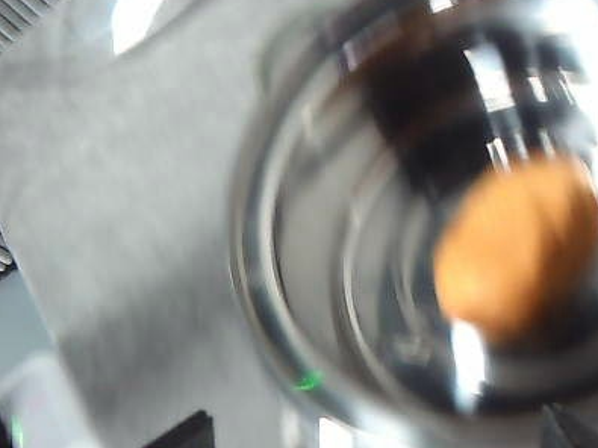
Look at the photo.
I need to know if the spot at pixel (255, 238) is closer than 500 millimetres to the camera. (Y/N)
Y
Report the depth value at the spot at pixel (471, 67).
Around 357 millimetres
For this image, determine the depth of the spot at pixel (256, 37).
Around 565 millimetres
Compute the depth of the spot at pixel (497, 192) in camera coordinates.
Around 301 millimetres
